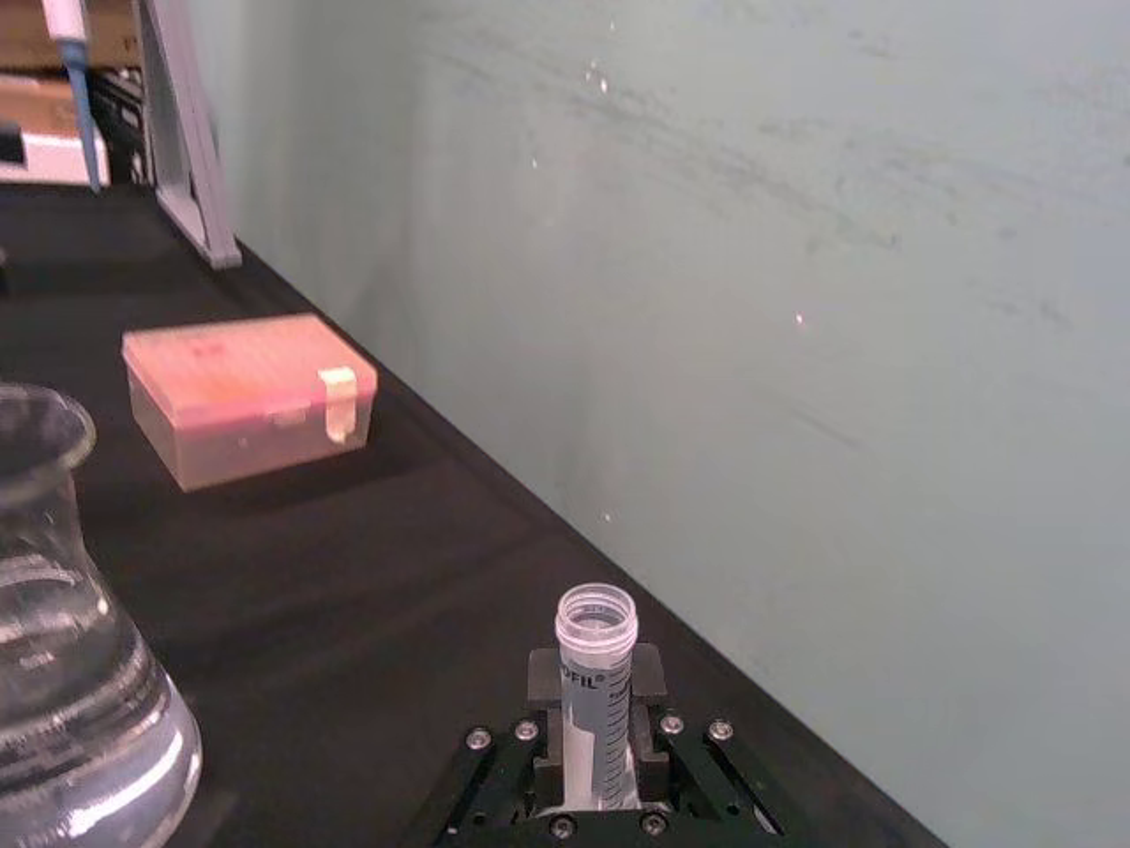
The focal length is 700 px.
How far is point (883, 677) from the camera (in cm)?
69.2
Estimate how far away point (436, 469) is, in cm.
44.0
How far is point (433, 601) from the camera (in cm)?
35.1
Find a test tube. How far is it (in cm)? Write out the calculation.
Position in the image: (587, 661)
Endpoints: (562, 696), (629, 696)
Size in the image = 629 - 562 = 67 px
True size ≈ 1.4 cm
Distance = focal length · true size / size in the image = 700 · 1.4 / 67 = 14.6 cm
